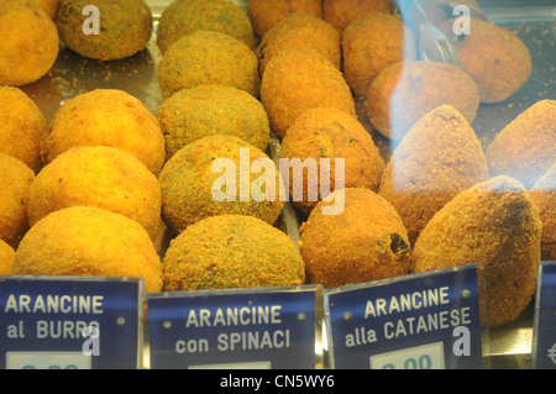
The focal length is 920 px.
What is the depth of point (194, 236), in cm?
57.3
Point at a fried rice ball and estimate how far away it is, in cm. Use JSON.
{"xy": [488, 242], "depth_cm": 53.6}
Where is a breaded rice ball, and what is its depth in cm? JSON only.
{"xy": [89, 247], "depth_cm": 52.3}
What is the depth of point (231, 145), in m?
0.645
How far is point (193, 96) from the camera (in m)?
0.717
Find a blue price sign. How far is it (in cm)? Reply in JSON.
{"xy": [235, 329], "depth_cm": 48.1}
